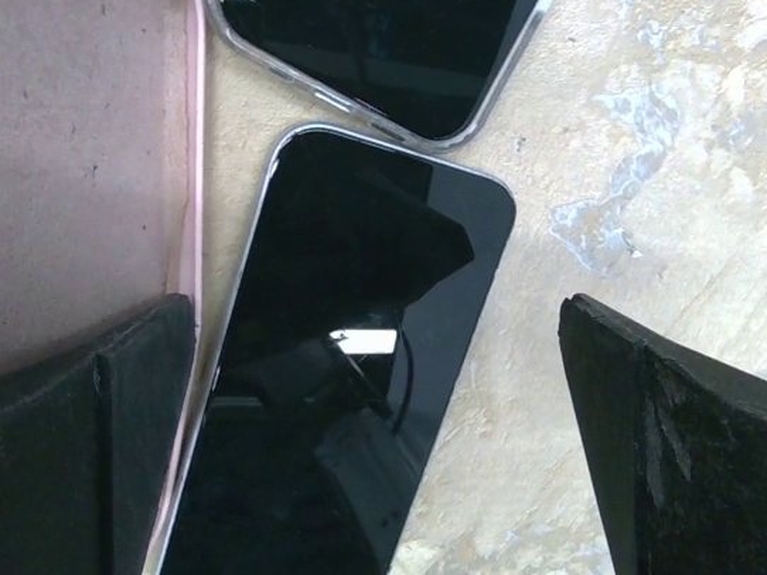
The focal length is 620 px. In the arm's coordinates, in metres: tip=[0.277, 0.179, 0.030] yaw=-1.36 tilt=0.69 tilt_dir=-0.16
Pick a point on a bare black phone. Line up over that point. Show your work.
Bare black phone: at (338, 364)
Spot straight below the gripper: (362, 287)
Gap right in the image: about -0.007 m
Gap up in the image: about -0.022 m
Image right, in the arm's axes = (cos(yaw), sin(yaw)) = (cos(-1.36), sin(-1.36)) = (0.209, -0.978)
Image up, in the arm's axes = (-sin(yaw), cos(yaw)) = (0.978, 0.209)
Move = gap right * image right + gap up * image up = -0.007 * (0.209, -0.978) + (-0.022) * (0.978, 0.209) = (-0.023, 0.002) m
New position = tip + move = (0.277, 0.179) + (-0.023, 0.002) = (0.254, 0.181) m
Distance to move = sqrt((-0.023)^2 + 0.002^2) = 0.023 m
Lined up already (within 0.02 m)? 0.023 >= 0.02, so no
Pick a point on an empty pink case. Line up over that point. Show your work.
Empty pink case: at (14, 136)
Spot straight below the gripper: (362, 287)
Gap right in the image: about -0.067 m
Gap up in the image: about 0.045 m
Image right, in the arm's axes = (cos(yaw), sin(yaw)) = (cos(-1.36), sin(-1.36)) = (0.209, -0.978)
Image up, in the arm's axes = (-sin(yaw), cos(yaw)) = (0.978, 0.209)
Move = gap right * image right + gap up * image up = -0.067 * (0.209, -0.978) + 0.045 * (0.978, 0.209) = (0.030, 0.075) m
New position = tip + move = (0.277, 0.179) + (0.030, 0.075) = (0.307, 0.254) m
Distance to move = sqrt(0.030^2 + 0.075^2) = 0.081 m
Lined up already (within 0.02 m)? 0.081 >= 0.02, so no
